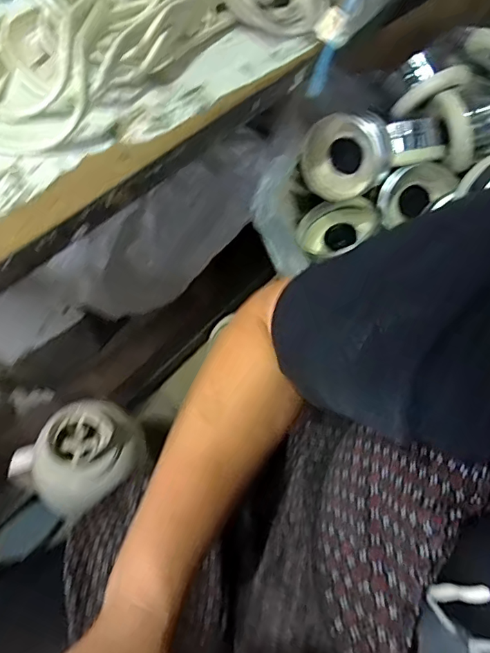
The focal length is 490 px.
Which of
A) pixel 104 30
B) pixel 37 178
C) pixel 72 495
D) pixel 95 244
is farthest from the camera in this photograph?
pixel 95 244

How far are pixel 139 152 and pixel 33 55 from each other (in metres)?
0.19

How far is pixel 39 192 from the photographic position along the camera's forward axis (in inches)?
19.77

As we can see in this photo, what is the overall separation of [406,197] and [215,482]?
0.79m

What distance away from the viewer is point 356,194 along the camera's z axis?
93.3 centimetres

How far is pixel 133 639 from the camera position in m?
0.26

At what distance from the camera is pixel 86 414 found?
2.131 feet

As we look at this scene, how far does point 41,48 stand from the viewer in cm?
56.6

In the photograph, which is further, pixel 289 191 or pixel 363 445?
pixel 289 191

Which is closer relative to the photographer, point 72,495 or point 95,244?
point 72,495

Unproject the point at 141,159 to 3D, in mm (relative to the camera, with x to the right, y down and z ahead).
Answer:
(-119, -192, 542)

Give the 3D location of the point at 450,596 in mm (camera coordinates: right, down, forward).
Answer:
(90, 117, 223)

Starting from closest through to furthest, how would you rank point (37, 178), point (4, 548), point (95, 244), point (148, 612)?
point (148, 612)
point (37, 178)
point (95, 244)
point (4, 548)

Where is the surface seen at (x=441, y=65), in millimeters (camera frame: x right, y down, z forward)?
(375, -496, 883)

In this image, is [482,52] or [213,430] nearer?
[213,430]

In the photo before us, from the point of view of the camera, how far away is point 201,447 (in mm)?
327

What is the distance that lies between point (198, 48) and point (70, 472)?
60.6 centimetres

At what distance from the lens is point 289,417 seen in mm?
355

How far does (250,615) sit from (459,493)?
0.25 meters

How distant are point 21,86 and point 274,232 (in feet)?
1.31

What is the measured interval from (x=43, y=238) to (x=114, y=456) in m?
0.30

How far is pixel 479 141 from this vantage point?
0.86 m

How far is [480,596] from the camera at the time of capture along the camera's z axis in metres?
0.21
